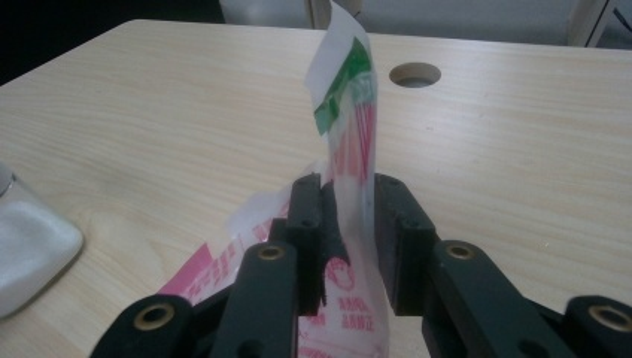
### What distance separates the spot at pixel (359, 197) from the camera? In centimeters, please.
Roughly 9.5cm.

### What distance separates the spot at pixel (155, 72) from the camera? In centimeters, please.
Roughly 41.8cm.

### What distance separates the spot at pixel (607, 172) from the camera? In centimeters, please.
Roughly 21.5cm.

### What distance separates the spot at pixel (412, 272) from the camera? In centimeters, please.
Roughly 7.5cm.

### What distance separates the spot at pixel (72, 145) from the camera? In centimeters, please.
Roughly 33.1cm.

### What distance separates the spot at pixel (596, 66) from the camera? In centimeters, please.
Roughly 29.3cm.

